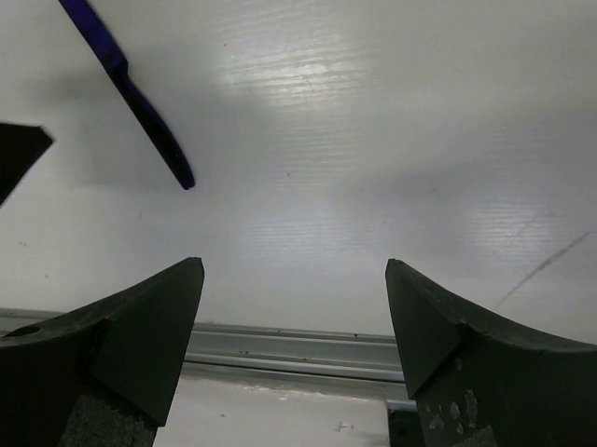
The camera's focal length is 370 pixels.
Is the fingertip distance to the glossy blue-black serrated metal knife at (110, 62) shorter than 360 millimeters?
Yes
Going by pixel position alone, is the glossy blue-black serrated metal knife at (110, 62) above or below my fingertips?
Above
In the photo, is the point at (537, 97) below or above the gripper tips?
Above
